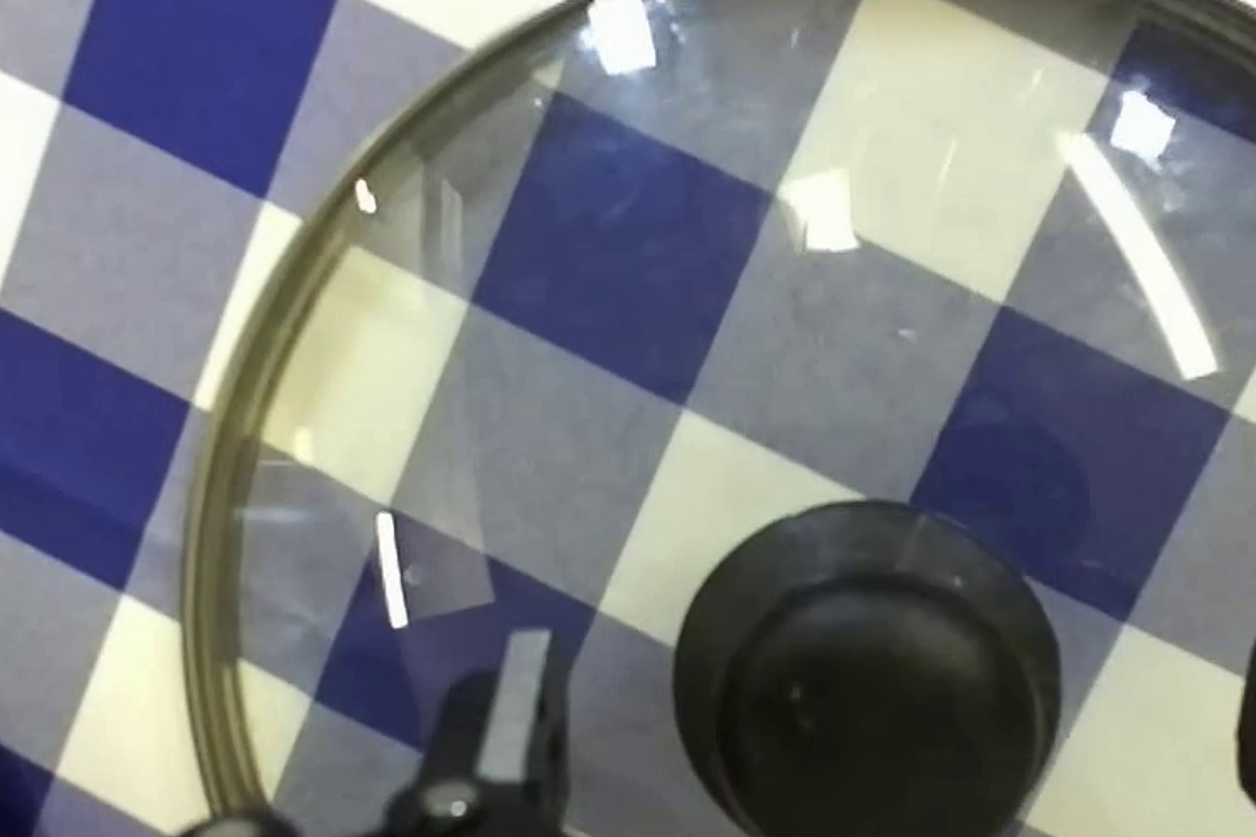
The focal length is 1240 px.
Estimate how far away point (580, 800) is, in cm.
23.7
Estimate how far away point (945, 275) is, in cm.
21.6
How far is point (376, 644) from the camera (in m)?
0.24
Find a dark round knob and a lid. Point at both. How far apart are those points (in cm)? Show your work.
Dark round knob: at (862, 664), depth ≈ 17.2 cm
Lid: at (915, 221), depth ≈ 21.6 cm
Gap across the image ≈ 7.5 cm
Depth gap = 21.6 - 17.2 = 4.4 cm
Total distance = sqrt(gap across the image^2 + depth gap^2) = sqrt(7.5^2 + 4.4^2) = 8.7 cm
